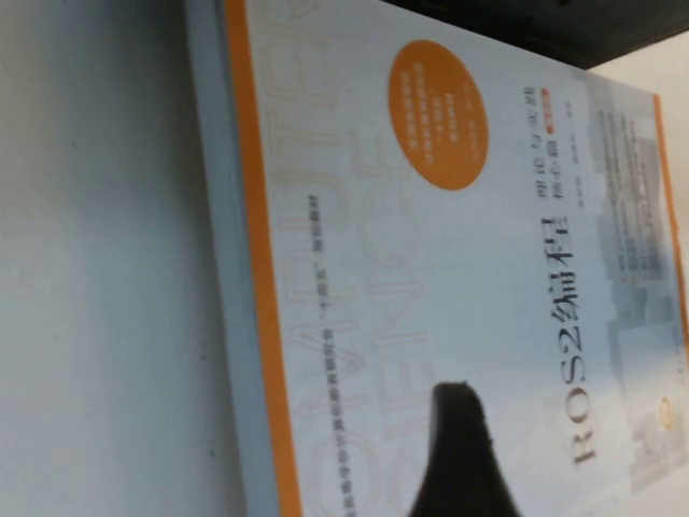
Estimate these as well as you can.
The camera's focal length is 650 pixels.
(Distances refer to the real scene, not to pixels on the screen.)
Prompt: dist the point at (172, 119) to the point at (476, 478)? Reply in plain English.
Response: The point at (476, 478) lies at a distance from the point at (172, 119) of about 17cm.

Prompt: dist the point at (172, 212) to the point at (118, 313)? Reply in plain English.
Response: The point at (118, 313) lies at a distance from the point at (172, 212) of about 4cm.

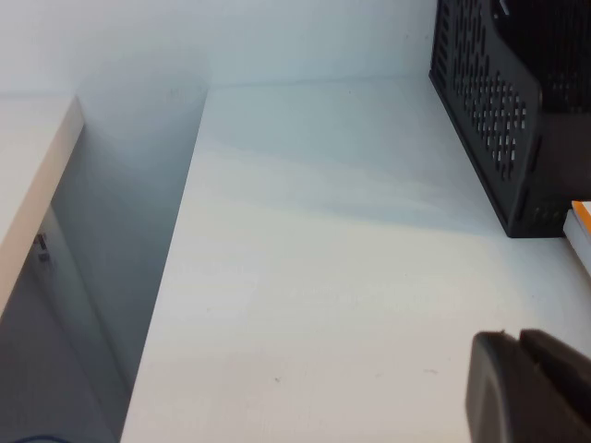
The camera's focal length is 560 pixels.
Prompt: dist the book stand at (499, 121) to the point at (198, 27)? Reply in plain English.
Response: The point at (198, 27) lies at a distance from the book stand at (499, 121) of about 29cm.

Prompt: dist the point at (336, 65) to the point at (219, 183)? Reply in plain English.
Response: The point at (219, 183) lies at a distance from the point at (336, 65) of about 20cm.

